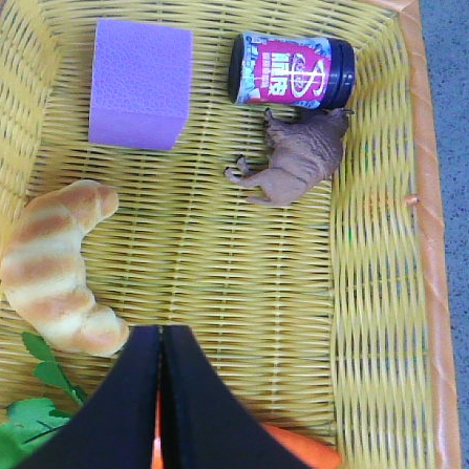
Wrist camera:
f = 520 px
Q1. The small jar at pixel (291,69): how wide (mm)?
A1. 43

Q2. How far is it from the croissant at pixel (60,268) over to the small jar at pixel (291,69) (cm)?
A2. 20.2

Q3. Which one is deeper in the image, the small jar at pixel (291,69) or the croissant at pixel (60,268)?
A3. small jar

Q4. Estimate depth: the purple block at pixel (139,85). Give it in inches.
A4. 12.4

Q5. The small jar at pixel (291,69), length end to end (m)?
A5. 0.085

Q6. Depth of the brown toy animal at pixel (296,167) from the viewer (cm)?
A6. 34.6

